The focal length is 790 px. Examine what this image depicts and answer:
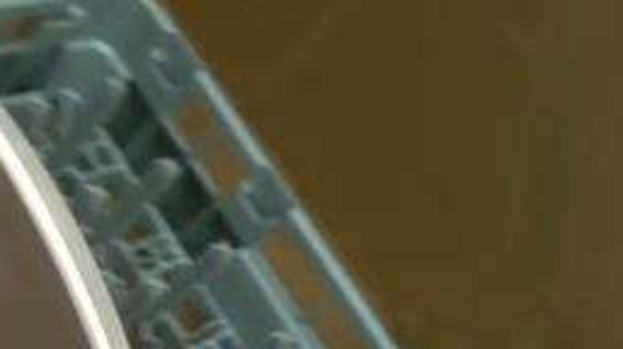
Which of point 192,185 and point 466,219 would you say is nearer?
point 192,185

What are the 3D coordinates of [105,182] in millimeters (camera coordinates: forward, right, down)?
(443, -118, 4)

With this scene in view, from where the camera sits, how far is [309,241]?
433mm

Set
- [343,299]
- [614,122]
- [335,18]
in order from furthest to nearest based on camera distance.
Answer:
1. [335,18]
2. [614,122]
3. [343,299]

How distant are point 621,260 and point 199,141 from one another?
0.872 ft

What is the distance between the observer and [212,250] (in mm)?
413

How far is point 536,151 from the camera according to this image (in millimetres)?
525

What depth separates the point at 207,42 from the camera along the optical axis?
638 mm

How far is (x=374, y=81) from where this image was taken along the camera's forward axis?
1.867ft

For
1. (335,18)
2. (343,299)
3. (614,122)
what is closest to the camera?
(343,299)

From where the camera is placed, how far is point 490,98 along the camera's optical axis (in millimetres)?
532

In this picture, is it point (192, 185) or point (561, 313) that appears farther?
point (561, 313)

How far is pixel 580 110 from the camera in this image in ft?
1.662

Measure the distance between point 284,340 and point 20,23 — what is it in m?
0.222

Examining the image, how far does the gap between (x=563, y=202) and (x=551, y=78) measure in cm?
7.7

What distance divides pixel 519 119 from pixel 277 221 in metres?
0.177

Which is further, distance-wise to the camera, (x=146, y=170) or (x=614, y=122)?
(x=614, y=122)

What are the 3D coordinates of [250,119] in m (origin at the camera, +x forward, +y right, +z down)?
(0.632, -0.050, -0.043)

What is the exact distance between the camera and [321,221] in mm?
619

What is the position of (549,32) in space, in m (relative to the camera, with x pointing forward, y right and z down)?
(0.507, 0.135, -0.081)

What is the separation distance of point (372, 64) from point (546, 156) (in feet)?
0.424

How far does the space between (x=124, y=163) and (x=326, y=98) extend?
19.0 cm

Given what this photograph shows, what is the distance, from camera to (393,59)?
55.9cm
